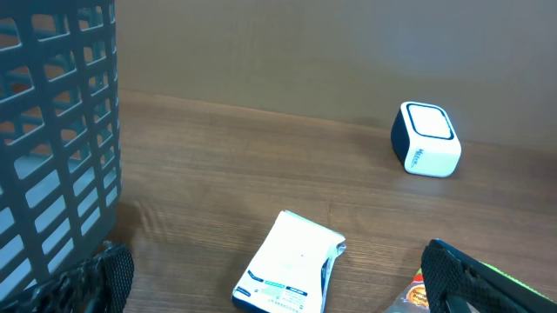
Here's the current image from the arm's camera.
the grey basket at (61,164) left-right relation to gripper = left
forward reach from the gripper tips to the grey basket = 9.6 cm
required fingertip move to reach the white packet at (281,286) = right by 0.3 cm, down by 14.0 cm and forward by 10.2 cm
